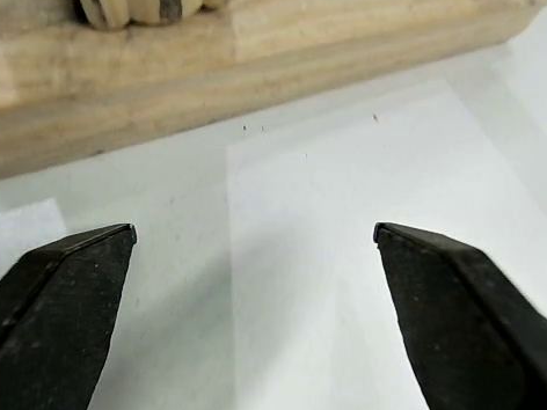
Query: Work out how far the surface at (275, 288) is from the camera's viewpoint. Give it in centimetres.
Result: 11.7 centimetres or so.
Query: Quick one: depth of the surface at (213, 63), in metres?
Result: Around 0.100 metres.
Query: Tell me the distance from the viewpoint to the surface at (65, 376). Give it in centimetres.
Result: Roughly 6.4 centimetres.
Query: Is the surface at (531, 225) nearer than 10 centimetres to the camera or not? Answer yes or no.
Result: No.
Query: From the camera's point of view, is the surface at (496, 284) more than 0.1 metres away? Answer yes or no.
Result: No.
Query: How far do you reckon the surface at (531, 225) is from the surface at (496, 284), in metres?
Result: Close to 0.135 metres.
